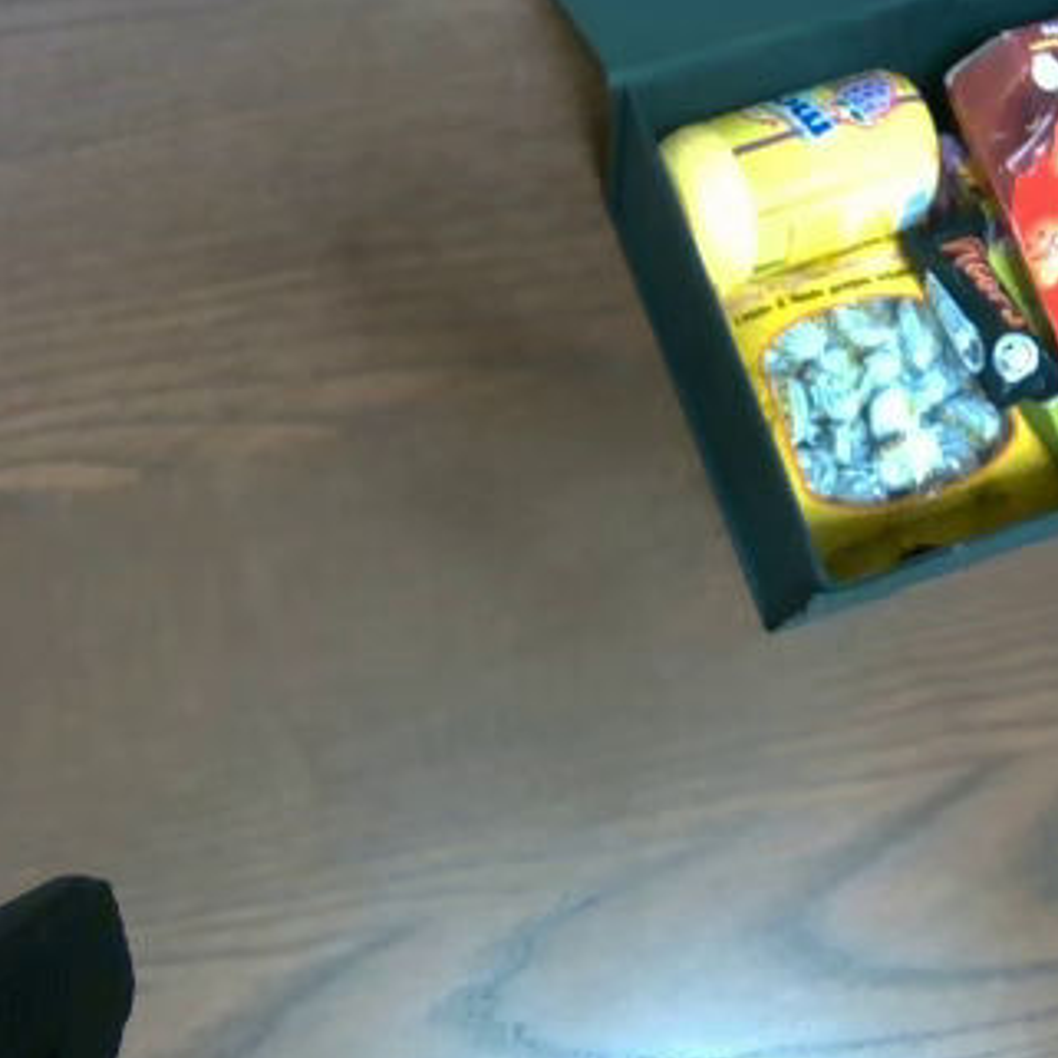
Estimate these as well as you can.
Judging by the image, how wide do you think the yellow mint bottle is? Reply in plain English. About 53mm across.
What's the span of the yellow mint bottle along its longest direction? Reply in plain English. I'd say 89mm.
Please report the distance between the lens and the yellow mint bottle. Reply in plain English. It's 353mm away.
